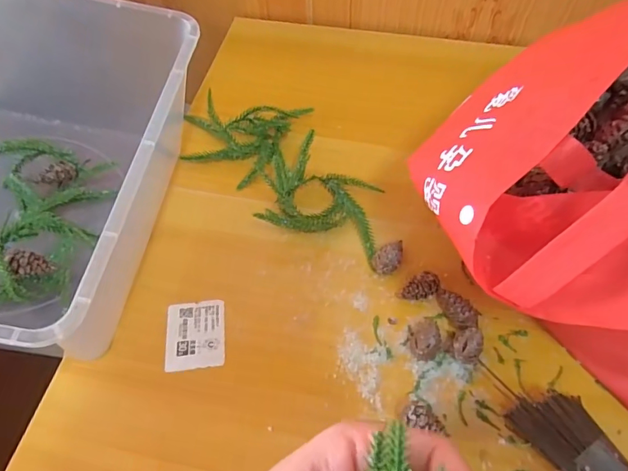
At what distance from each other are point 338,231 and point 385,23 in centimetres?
32.5

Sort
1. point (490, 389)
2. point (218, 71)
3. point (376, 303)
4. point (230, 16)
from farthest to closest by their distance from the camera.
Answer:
1. point (230, 16)
2. point (218, 71)
3. point (376, 303)
4. point (490, 389)

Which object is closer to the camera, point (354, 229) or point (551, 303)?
point (551, 303)

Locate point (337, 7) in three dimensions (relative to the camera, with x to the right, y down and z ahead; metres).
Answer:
(0.031, -0.300, 0.587)

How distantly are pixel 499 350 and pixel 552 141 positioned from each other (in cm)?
18.5

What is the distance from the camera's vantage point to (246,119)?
1.618 feet

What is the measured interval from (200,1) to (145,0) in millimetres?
80

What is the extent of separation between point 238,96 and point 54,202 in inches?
10.11

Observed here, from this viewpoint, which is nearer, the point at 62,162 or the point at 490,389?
the point at 490,389

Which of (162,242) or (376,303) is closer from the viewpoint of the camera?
(376,303)

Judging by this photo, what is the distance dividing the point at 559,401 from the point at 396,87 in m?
0.404

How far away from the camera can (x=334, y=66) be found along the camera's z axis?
0.592m

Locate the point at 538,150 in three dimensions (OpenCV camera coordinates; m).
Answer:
(0.129, -0.049, 0.257)

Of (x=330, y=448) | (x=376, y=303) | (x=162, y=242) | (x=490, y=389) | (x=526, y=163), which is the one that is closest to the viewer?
(x=330, y=448)

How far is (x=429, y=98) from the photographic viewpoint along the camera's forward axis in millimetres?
555

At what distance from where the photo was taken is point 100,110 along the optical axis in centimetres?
58.3

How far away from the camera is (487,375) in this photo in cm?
35.3

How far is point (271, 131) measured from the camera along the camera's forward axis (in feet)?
1.609

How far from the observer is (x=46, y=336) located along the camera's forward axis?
0.239 metres

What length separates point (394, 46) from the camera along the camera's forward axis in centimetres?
58.6

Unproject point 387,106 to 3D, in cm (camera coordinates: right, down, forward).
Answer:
(9.4, -16.4, 56.9)

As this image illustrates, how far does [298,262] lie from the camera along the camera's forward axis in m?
0.414

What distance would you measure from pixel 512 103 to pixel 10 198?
1.455 ft
